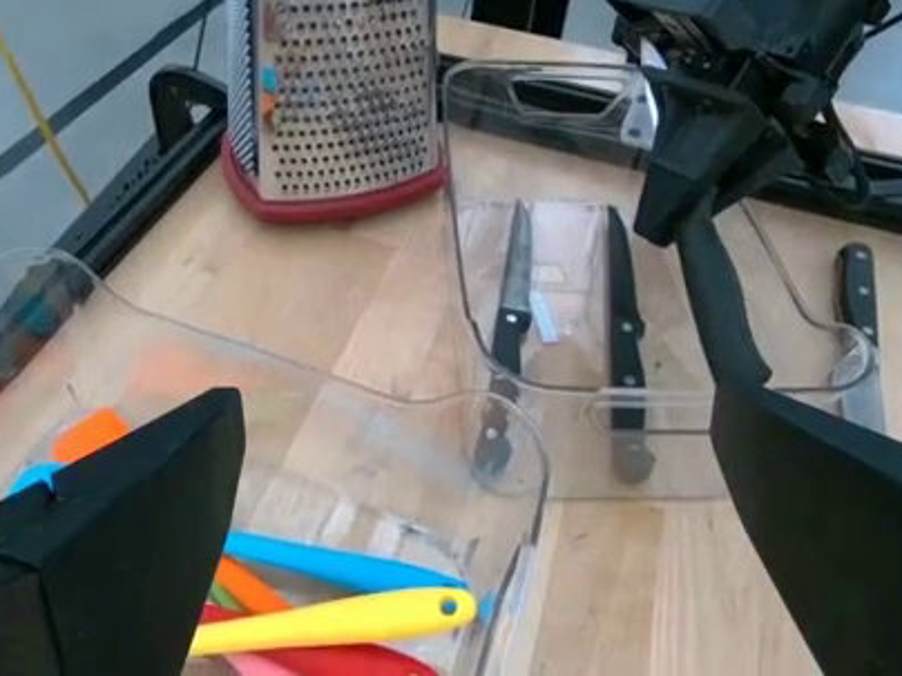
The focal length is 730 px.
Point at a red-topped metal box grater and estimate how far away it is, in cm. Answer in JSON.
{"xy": [333, 155], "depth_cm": 46.6}
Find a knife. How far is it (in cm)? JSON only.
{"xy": [849, 306], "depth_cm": 44.5}
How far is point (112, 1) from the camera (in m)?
2.627
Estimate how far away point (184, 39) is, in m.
2.451
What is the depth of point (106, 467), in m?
0.078
